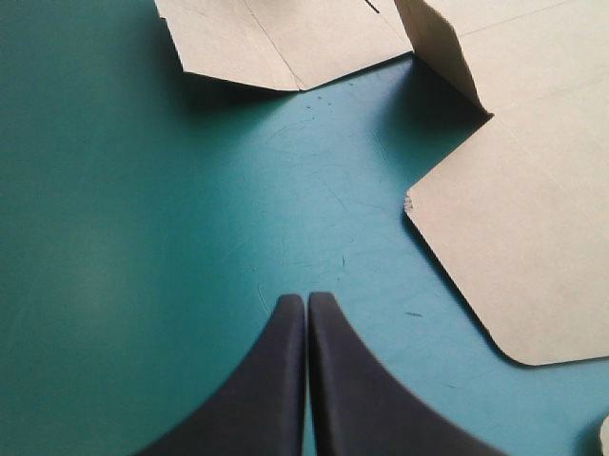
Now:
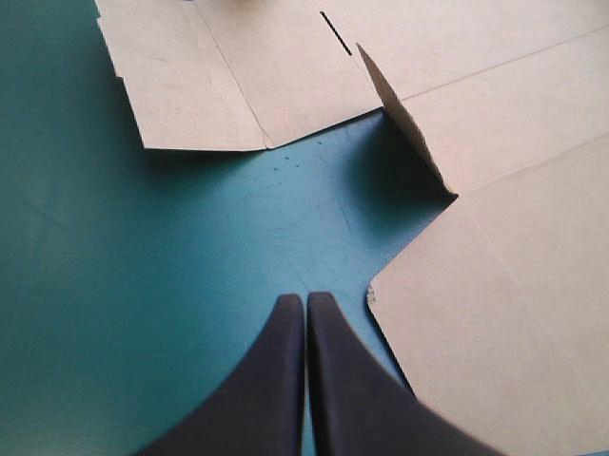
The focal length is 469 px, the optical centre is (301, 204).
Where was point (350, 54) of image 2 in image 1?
[378, 12]
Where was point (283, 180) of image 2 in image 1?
[315, 115]
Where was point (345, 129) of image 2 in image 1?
[376, 72]
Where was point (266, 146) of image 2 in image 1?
[299, 88]
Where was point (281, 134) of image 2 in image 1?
[313, 78]
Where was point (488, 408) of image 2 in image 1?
[542, 302]
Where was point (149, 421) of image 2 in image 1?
[188, 319]
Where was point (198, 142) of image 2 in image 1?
[233, 77]
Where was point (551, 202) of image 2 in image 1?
[593, 118]
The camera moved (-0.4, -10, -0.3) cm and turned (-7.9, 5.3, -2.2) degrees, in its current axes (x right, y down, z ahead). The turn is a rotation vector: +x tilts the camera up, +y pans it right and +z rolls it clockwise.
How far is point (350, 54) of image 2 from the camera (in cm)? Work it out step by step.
In image 1: (378, 12)
Lens distortion: small
With the camera's turn undone = (378, 12) rotated by (7.9, -5.3, 2.2) degrees = (347, -63)
Parallax in y = -63 - 54 = -117 px
Pixels from centre = -63 - 204 = -267 px
Depth = (focal length * move down - pixels from centre * move ahead) / parallax = (469 * (-10) - (-267) * (-0.3)) / (-117) = (-4690 - 80.1) / (-117) = -4770.1 / (-117) = 40.8 cm
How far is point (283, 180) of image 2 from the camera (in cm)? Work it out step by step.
In image 1: (315, 115)
Lens distortion: small
With the camera's turn undone = (315, 115) rotated by (7.9, -5.3, 2.2) degrees = (276, 45)
Parallax in y = 45 - 180 = -135 px
Pixels from centre = 45 - 204 = -159 px
Depth = (focal length * move down - pixels from centre * move ahead) / parallax = (469 * (-10) - (-159) * (-0.3)) / (-135) = (-4690 - 47.7) / (-135) = -4737.7 / (-135) = 35.1 cm
